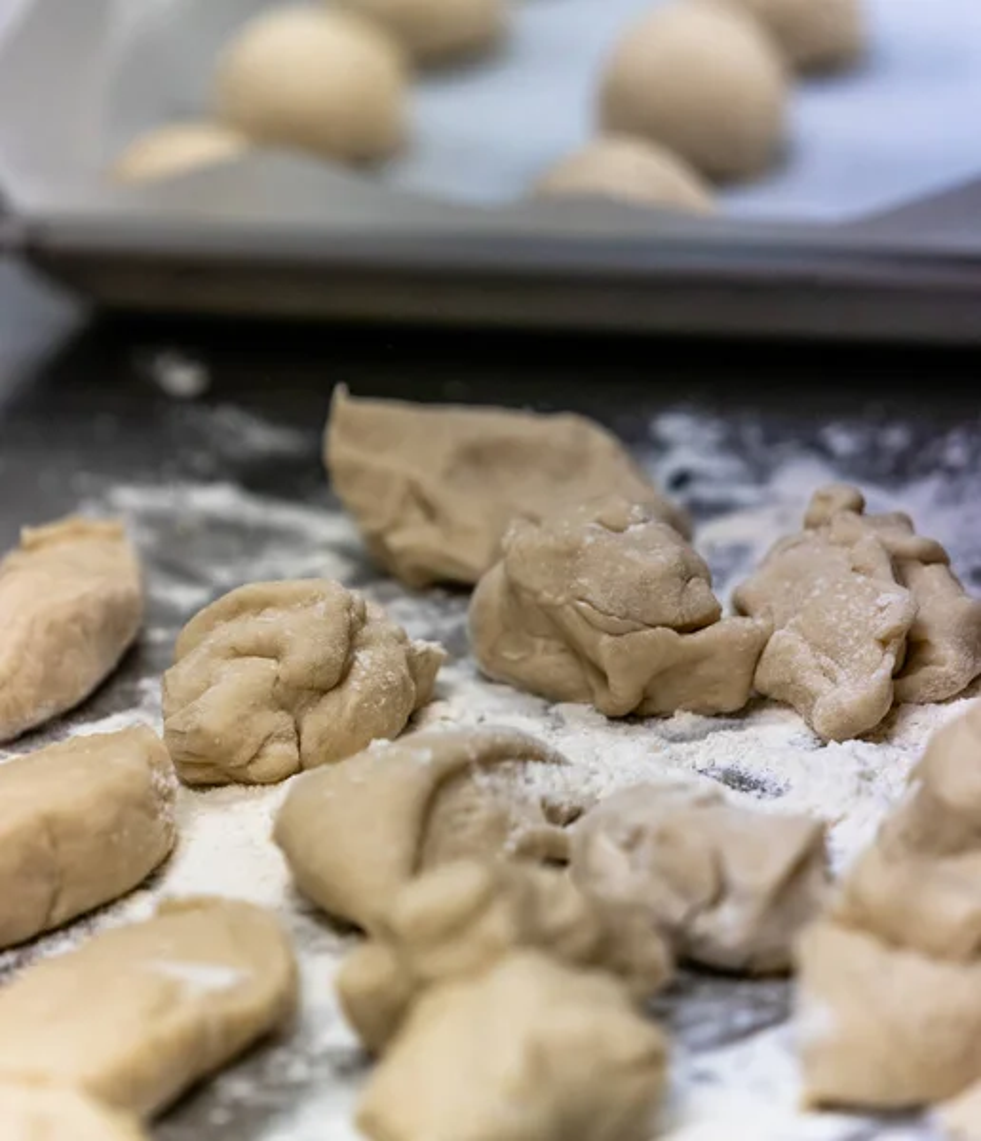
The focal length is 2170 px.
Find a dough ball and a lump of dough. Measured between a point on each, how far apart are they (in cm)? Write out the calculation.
Dough ball: at (628, 175), depth ≈ 71.7 cm
Lump of dough: at (466, 480), depth ≈ 60.2 cm
Offset in the image plane ≈ 11.7 cm
Depth offset = 71.7 - 60.2 = 11.5 cm
Straight-line distance = √(offset in the image plane² + depth offset²) = √(11.7² + 11.5²) = 16.4 cm
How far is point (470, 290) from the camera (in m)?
0.694
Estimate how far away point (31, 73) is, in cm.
76.8
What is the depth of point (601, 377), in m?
0.708
